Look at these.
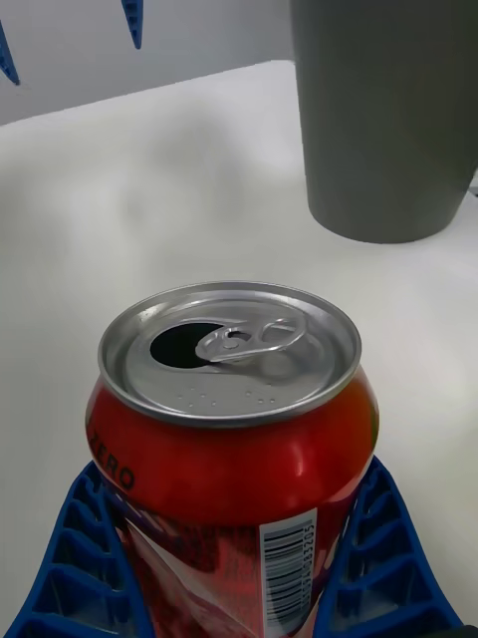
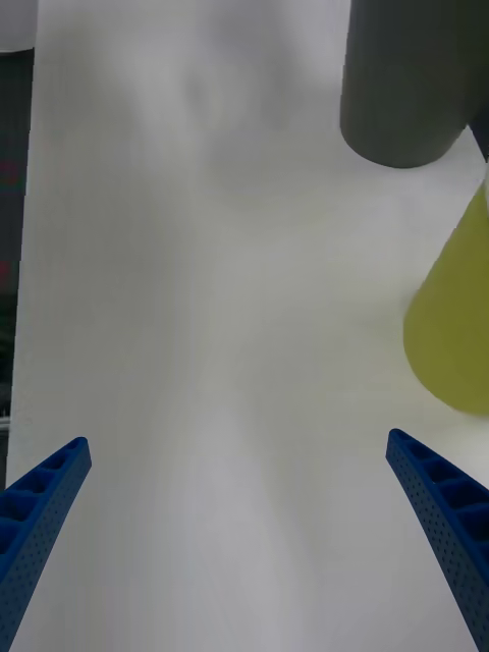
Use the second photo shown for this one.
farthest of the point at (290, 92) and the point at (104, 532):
point at (290, 92)
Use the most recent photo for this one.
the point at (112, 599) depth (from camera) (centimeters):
36.3
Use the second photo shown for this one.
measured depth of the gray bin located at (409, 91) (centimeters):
41.6
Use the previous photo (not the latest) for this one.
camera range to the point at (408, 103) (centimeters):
28.8
